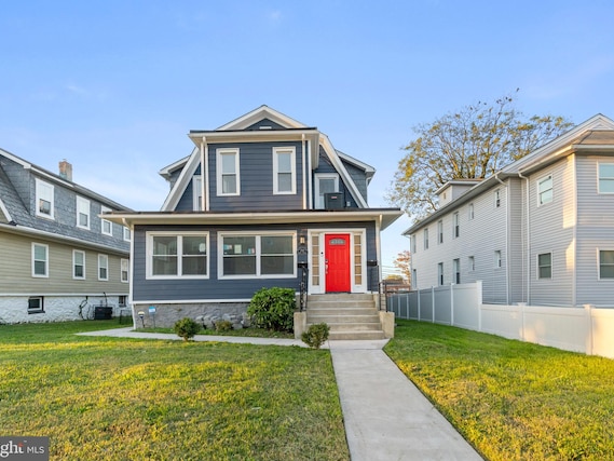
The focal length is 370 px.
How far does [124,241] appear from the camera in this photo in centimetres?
2144

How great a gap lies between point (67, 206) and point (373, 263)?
14406 millimetres

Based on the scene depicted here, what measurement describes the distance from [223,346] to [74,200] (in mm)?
13963

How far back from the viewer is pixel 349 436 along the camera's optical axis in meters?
3.45

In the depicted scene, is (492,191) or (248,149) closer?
(248,149)

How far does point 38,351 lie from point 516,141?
26.3 meters

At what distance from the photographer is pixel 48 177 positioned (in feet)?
52.1

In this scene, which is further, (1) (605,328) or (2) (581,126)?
(2) (581,126)

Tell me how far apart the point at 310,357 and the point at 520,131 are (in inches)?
922

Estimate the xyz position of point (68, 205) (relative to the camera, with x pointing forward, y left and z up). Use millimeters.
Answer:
(17334, 10868, 1135)

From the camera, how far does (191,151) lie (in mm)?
14559

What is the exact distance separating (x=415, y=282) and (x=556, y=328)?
18119mm

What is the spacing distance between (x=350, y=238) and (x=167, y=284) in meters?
5.79

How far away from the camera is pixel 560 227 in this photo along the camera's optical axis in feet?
40.9

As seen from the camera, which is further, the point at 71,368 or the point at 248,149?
the point at 248,149

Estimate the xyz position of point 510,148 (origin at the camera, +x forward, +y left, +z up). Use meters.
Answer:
(24.08, -13.48, 5.42)

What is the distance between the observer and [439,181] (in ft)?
86.4

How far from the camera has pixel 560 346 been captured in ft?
26.0

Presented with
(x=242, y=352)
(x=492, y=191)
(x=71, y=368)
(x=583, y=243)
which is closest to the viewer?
(x=71, y=368)

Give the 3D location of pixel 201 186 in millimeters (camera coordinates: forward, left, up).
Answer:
(13473, 3785, 1590)

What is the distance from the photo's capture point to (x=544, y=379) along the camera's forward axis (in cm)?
520

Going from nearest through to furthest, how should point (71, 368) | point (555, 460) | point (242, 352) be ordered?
point (555, 460)
point (71, 368)
point (242, 352)

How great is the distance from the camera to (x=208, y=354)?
274 inches
